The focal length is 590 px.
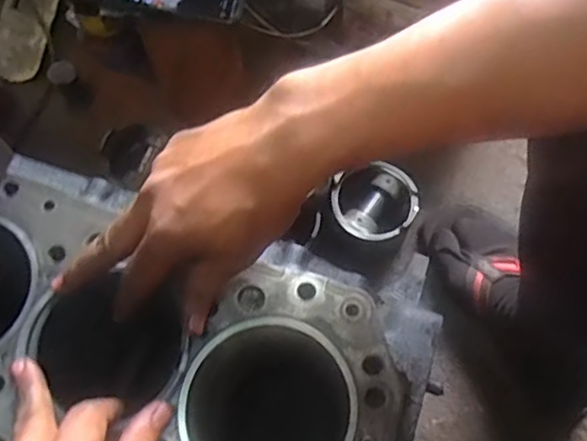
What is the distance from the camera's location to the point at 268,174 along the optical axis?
30.3 cm

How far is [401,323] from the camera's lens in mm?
406

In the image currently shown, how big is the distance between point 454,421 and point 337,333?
33.7cm

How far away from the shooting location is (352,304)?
0.367 metres

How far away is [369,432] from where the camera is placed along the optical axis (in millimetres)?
337

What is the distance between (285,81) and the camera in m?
0.310

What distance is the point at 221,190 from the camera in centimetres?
30.7

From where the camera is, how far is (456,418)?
0.632 meters

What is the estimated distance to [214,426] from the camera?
0.607 meters

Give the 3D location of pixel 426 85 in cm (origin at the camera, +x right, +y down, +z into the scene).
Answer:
(6.4, -6.5, 28.0)

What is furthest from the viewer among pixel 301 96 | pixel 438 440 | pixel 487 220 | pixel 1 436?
pixel 487 220

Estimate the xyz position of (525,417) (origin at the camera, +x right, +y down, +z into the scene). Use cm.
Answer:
(24.9, 21.1, 62.9)

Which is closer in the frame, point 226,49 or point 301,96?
point 301,96

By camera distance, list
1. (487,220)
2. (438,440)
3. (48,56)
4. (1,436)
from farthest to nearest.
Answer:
(48,56) > (487,220) > (438,440) > (1,436)

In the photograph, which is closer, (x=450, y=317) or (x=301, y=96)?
(x=301, y=96)

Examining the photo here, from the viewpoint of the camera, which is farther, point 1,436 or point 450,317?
point 450,317

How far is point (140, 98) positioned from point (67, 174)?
388 mm

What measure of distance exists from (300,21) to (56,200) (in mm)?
469

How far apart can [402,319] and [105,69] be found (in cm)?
57.5

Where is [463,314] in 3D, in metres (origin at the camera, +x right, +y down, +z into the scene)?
(0.195, 0.108, 0.671)

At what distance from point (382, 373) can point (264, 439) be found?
31.0 centimetres

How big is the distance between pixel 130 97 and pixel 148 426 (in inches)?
21.76

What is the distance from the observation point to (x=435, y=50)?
10.84 inches
